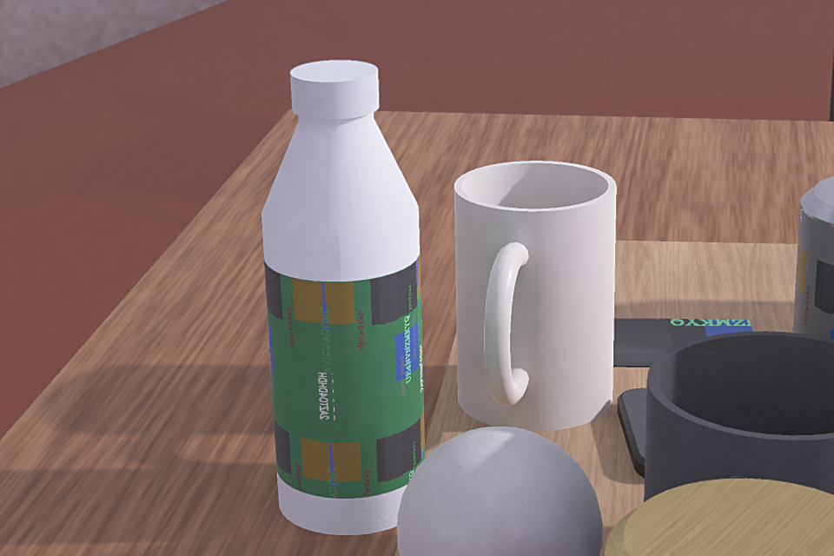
[request] Give me the depth of the bottle at <343, 310>.
[reply] Approx. 59.8 centimeters.
[request] Can you estimate how far the mug at <540, 291> is from the bottle at <343, 310>?
[reply] Approx. 11.3 centimeters.
[request] Compare point <314, 124> with the mug at <540, 291>: which one is closer to the camera?
[reply] Point <314, 124>.
[request] Point <283, 104> — depth?
[reply] Approx. 367.7 centimeters.
[request] Depth ordering question: point <129, 69> in front of point <621, 308> relative to the camera? True or false?
[reply] False.
[request] Distance from camera to point <392, 501>: does it exceed 40 centimeters? True or false?
[reply] True.
